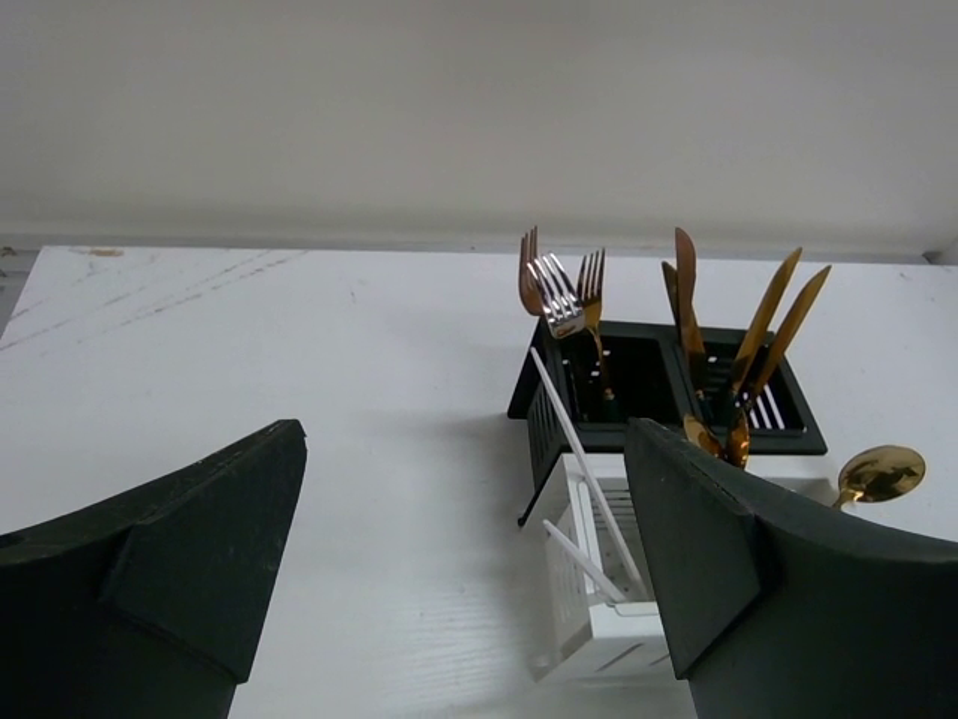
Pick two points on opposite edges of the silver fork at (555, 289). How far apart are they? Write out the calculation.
Physical span ~ 5.4 cm
Endpoints: (545, 256), (570, 333)
Apparent span = sqrt((570 - 545)**2 + (333 - 256)**2) = 81 px
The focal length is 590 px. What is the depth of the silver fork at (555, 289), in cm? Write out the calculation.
Depth = focal length * physical span / apparent span = 590 * 5.4 / 81 = 39.3 cm
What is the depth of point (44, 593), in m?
0.062
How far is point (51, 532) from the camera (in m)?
0.079
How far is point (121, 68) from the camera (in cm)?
47.1
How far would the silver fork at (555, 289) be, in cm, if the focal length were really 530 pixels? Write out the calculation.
Depth = focal length * physical span / apparent span = 530 * 5.4 / 81 = 35.3 cm
